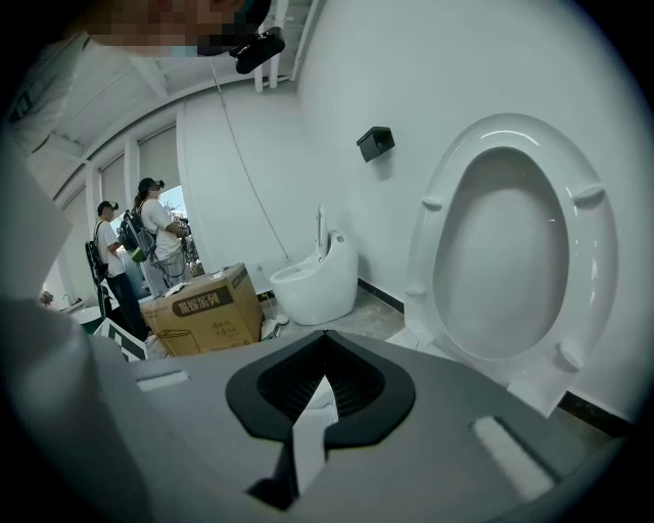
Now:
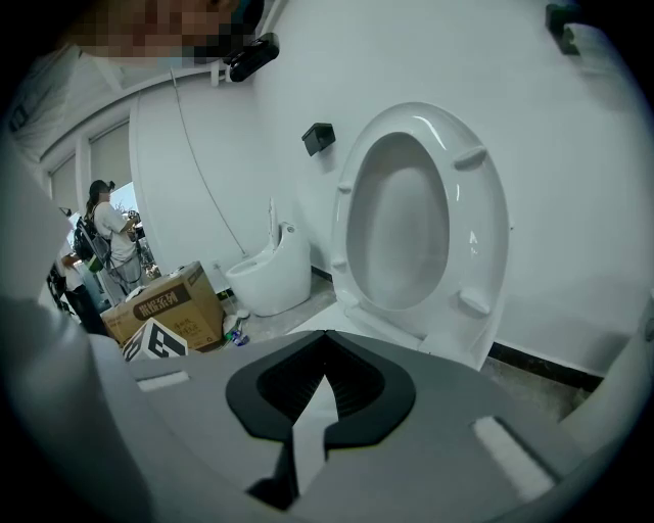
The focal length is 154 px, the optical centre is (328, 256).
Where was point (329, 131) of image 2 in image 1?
[387, 135]
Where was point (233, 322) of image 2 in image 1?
[272, 327]
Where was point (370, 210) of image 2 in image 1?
[461, 234]
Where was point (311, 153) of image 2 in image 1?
[367, 159]
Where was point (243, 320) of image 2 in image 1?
[282, 326]
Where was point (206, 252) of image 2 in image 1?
[251, 254]
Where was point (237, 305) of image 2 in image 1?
[276, 309]
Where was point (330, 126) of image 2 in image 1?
[388, 130]
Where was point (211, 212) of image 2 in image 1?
[257, 216]
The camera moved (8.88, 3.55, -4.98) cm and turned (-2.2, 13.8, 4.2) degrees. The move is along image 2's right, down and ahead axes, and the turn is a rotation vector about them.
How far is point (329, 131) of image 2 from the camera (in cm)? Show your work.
Same point in image 1: (387, 135)
Lens distortion: too large to triangulate
Estimated depth ≈ 68.6 cm
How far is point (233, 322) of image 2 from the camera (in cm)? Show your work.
Same point in image 1: (272, 327)
Lens distortion: too large to triangulate
Estimated depth ≈ 101.0 cm
